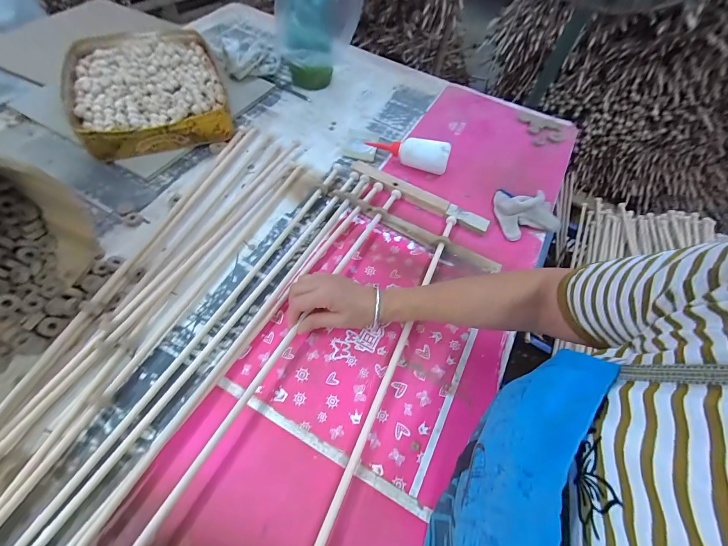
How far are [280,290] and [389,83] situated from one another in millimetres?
646

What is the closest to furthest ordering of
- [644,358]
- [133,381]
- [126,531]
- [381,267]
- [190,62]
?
[644,358] → [126,531] → [133,381] → [381,267] → [190,62]

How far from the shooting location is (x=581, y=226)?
95.6cm

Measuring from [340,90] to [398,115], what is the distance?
0.543ft

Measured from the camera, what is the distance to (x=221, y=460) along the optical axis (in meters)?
0.380

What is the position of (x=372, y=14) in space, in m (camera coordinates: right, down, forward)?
(0.033, -0.967, 1.192)

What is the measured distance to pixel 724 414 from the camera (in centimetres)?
16.3

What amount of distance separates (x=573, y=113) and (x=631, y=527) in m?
1.466

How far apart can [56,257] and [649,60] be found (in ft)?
5.416

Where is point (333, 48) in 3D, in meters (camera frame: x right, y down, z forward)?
(-0.077, -0.573, 0.813)

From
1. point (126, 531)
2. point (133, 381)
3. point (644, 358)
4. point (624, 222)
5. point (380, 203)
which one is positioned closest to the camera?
point (644, 358)

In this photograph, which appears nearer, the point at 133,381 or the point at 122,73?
the point at 133,381

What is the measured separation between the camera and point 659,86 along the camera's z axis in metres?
1.076

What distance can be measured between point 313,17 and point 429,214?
523 mm

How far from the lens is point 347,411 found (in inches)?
16.53

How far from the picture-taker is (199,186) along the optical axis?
1.974 feet

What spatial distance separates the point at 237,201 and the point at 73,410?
15.24 inches

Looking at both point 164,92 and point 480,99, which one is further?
point 480,99

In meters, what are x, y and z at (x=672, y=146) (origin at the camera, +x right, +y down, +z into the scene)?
(1.137, -0.467, 1.171)

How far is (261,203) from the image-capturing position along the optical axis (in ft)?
1.958

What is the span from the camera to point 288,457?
38.8 cm

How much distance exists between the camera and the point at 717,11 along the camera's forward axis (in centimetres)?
89.5

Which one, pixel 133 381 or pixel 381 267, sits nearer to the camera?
pixel 133 381
